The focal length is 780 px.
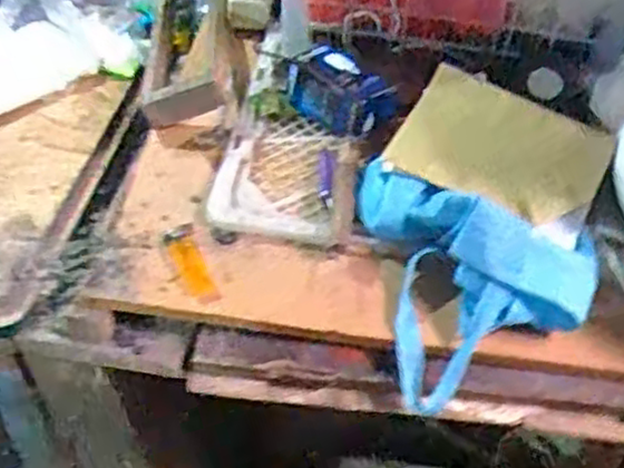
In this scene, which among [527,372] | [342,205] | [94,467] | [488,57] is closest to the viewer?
[527,372]

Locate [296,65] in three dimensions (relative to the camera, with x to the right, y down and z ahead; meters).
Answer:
(-0.017, -0.192, 0.882)

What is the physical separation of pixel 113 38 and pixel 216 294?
1.375 ft

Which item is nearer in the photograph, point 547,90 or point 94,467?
point 547,90

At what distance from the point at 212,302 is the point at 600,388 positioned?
14.33 inches

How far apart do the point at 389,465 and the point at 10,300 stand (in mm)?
797

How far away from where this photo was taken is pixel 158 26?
1.051m

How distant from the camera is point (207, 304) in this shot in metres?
0.734

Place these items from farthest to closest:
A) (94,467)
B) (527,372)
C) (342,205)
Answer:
1. (94,467)
2. (342,205)
3. (527,372)

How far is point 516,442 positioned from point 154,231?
79.8 centimetres

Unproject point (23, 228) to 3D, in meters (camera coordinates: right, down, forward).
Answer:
(-0.285, -0.006, 0.805)

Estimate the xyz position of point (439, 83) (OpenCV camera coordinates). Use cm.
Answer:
(13.7, -16.3, 82.6)

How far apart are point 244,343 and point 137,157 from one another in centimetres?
26.9

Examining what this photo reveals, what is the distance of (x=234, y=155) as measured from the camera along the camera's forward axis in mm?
840

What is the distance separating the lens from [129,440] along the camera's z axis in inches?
52.69

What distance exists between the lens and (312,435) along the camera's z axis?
1361 millimetres

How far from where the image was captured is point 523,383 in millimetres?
711

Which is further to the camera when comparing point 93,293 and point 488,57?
point 488,57

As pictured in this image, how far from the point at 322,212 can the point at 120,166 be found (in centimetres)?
25.0

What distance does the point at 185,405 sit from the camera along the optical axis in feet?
4.432

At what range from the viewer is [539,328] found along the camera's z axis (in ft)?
2.330

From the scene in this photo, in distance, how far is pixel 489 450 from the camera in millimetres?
1311
